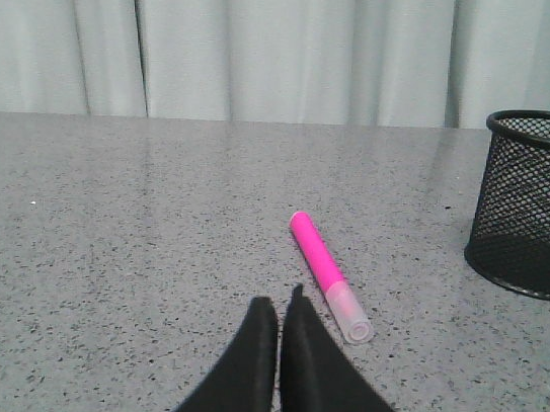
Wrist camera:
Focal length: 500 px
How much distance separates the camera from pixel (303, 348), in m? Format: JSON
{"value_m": 0.089}

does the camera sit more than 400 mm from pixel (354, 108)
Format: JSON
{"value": true}

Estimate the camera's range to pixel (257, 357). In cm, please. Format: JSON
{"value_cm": 8.5}

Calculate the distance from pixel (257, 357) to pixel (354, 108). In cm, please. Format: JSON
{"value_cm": 62.5}

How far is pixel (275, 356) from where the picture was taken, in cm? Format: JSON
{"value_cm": 8.8}

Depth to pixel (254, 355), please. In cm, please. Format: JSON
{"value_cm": 8.6}

